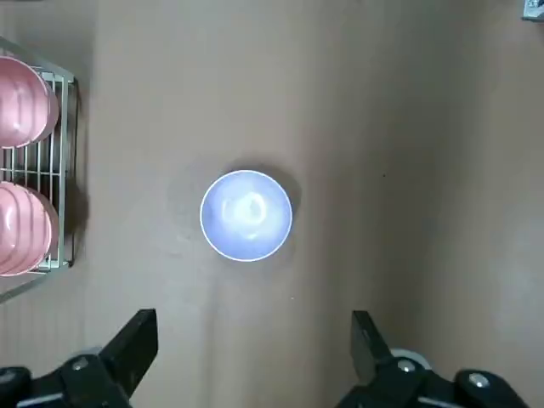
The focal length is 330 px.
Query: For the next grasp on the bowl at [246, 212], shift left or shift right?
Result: Left
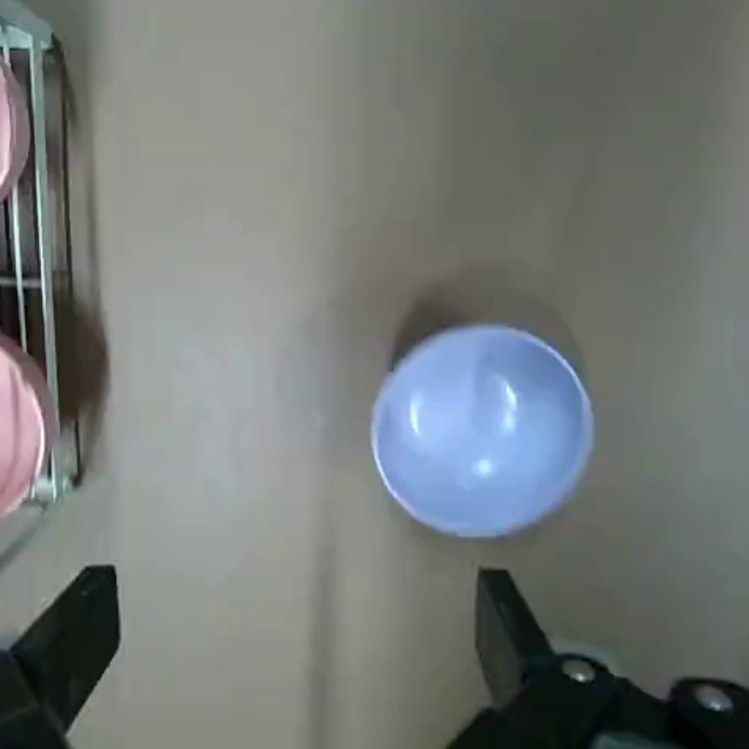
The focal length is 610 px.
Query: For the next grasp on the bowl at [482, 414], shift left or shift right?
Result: Right
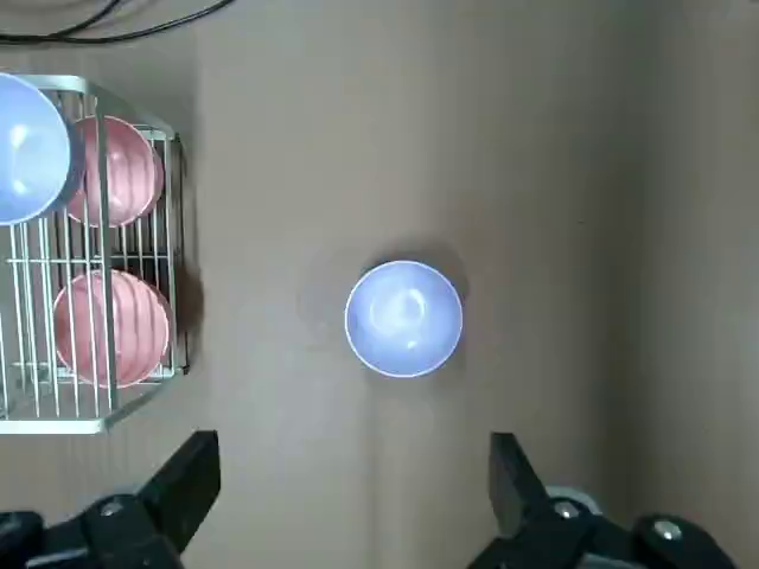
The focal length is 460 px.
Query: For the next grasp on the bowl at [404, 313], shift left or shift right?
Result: Right
